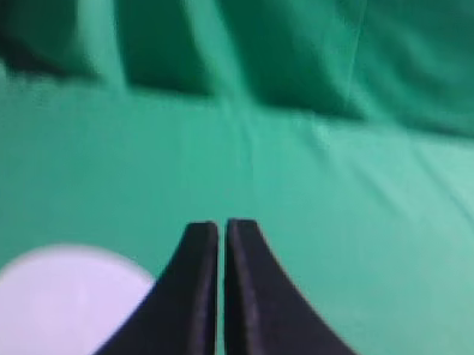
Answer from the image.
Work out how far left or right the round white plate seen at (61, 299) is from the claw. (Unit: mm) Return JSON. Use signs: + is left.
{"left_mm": 99}

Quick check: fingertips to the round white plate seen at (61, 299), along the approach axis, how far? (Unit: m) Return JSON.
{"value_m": 0.200}

